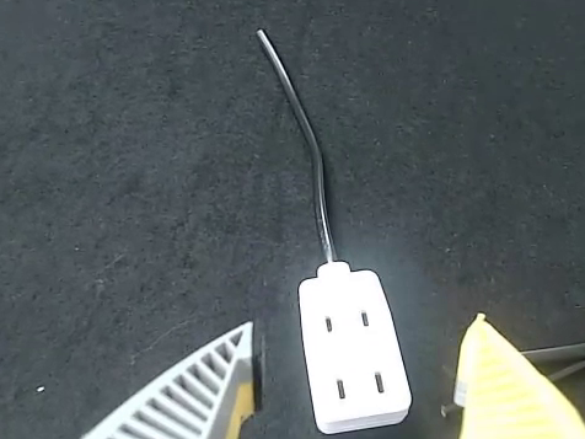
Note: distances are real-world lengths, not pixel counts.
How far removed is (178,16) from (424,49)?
0.118 meters

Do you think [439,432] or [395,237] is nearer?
[439,432]

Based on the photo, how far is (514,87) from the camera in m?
0.246

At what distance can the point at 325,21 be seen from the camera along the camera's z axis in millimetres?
269

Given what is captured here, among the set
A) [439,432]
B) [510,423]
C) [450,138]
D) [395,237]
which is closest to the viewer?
[510,423]

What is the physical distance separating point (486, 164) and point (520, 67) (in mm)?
56

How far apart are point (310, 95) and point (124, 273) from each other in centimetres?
11.0

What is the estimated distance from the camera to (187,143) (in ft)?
0.775

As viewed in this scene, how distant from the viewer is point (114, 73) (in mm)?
257

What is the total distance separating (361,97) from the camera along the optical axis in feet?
0.806

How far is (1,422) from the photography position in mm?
182

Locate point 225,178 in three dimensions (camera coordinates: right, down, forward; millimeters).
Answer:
(-27, -16, 227)

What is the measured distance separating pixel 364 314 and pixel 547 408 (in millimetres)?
90

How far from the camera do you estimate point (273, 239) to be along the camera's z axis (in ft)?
0.698

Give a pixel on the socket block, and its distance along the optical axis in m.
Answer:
[354,355], 0.170 m

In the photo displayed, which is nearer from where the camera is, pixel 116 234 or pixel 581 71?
pixel 116 234

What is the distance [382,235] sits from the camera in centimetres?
21.2

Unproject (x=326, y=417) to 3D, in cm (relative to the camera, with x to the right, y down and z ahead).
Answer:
(1.0, 5.8, 16.3)
